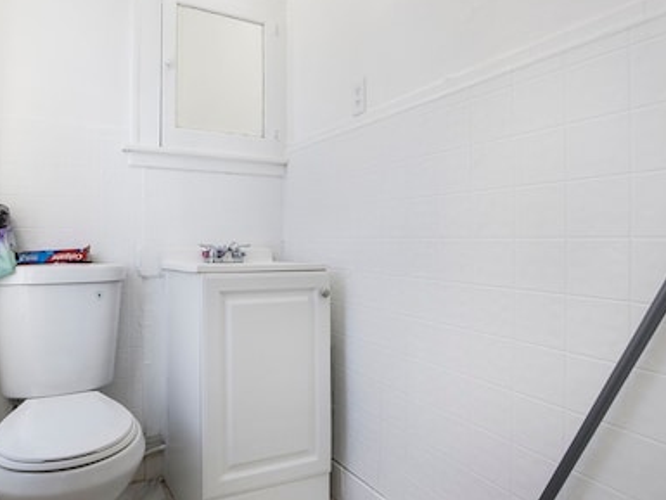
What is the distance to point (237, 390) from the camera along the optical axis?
1.28 m

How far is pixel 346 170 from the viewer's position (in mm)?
1512

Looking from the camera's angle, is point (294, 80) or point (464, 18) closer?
point (464, 18)

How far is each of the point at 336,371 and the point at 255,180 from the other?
813 millimetres

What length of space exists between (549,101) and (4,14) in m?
1.64

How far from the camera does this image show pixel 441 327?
3.92 feet

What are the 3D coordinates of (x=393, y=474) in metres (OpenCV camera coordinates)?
(0.16, 0.64, 1.33)

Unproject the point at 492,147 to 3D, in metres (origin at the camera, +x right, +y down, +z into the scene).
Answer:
(0.35, -0.24, 1.07)

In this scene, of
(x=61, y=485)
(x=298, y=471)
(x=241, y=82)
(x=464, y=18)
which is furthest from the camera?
(x=241, y=82)

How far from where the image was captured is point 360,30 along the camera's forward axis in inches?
56.8

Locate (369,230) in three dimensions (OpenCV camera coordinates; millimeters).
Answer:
(98, -63, 1417)

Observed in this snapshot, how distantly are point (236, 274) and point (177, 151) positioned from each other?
0.62m

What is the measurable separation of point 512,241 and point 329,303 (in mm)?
636

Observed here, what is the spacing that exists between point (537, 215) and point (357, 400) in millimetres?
813

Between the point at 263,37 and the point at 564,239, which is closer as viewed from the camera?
the point at 564,239

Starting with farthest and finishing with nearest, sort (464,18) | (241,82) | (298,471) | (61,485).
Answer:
1. (241,82)
2. (298,471)
3. (464,18)
4. (61,485)

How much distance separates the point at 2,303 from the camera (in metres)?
1.15

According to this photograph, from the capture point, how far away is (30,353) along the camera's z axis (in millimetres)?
1158

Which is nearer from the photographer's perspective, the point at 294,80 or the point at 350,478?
the point at 350,478

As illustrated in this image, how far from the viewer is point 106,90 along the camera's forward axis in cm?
146

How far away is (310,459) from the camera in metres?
1.41

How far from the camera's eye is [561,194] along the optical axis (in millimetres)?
957

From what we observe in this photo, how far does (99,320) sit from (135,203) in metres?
0.47
